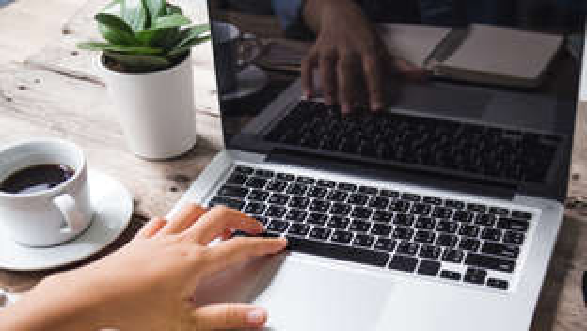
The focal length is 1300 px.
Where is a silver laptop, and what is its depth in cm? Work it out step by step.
Position in the image: (392, 217)
Edges: (204, 172), (546, 258)
Span in pixels = √((546 - 204)² + (258 - 172)²) = 353 px
True span ≈ 30.5 cm
Distance from the camera = focal length · true span / span in pixels = 1300 · 30.5 / 353 = 112.3 cm
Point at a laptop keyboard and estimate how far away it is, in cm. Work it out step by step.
Position in the image: (382, 226)
Edges: (217, 192), (518, 252)
Span in pixels = √((518 - 217)² + (252 - 192)²) = 307 px
True span ≈ 26.6 cm
Distance from the camera = focal length · true span / span in pixels = 1300 · 26.6 / 307 = 112.6 cm
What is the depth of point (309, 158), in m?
1.195
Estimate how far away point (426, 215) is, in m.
1.136
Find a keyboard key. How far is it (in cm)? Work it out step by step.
Position in the image: (339, 252)
Edges: (288, 243), (386, 260)
Span in pixels = √((386 - 288)² + (260 - 243)²) = 99 px
True span ≈ 8.4 cm
Distance from the camera = focal length · true span / span in pixels = 1300 · 8.4 / 99 = 110.3 cm
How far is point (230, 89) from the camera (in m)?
1.169
